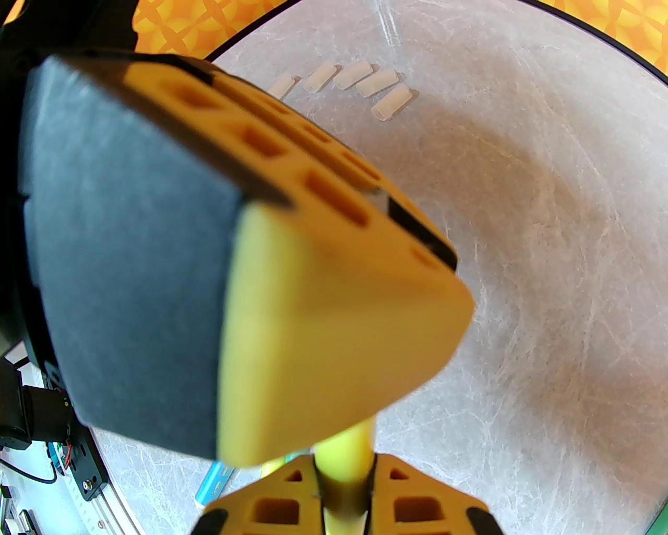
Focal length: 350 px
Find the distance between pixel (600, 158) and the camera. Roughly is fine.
20 cm
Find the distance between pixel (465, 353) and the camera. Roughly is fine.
20 cm
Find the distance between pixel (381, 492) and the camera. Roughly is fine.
7 cm
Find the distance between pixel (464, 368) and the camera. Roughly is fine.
19 cm
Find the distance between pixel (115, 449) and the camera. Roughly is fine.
25 cm
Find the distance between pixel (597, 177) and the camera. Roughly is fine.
20 cm
